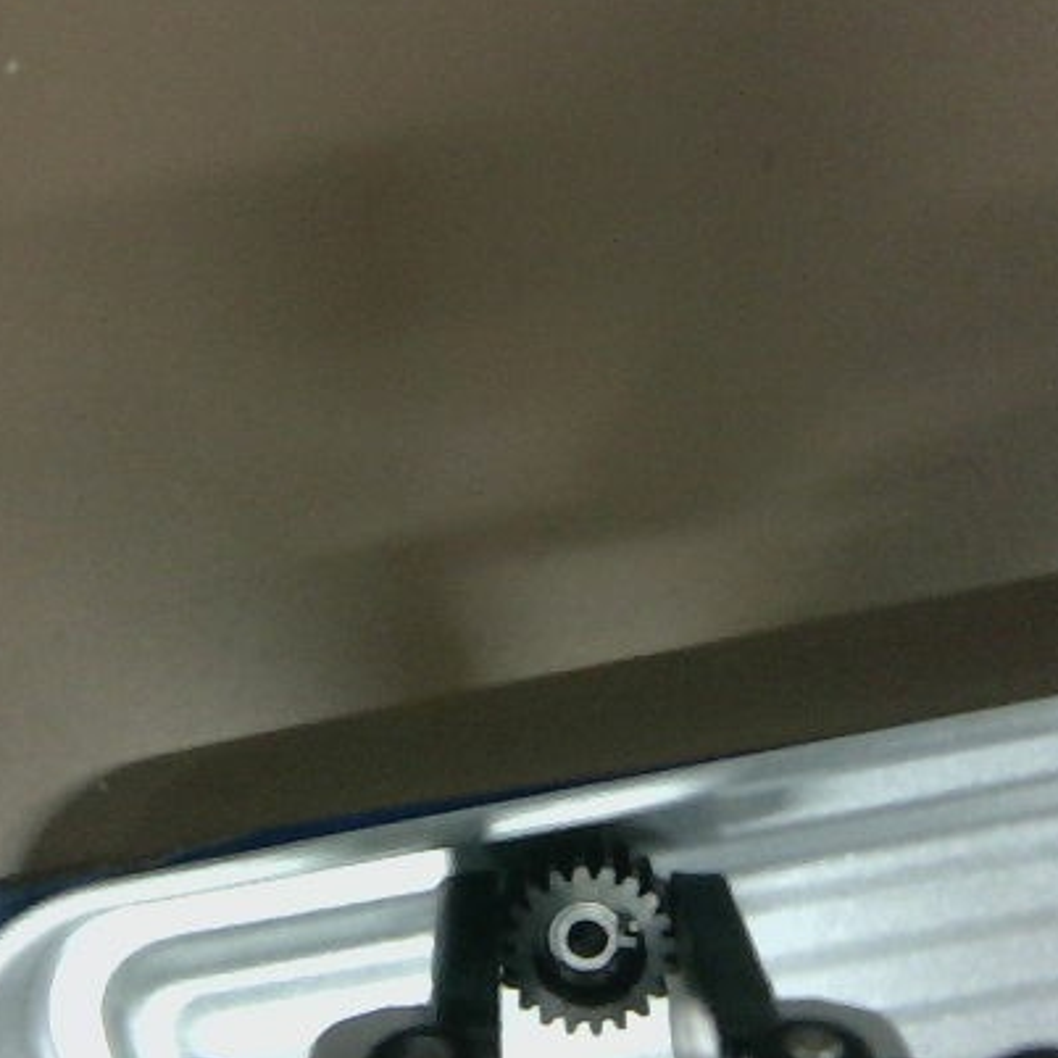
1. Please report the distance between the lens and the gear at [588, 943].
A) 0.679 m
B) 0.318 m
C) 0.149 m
C)
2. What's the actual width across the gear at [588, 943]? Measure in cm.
1.8 cm
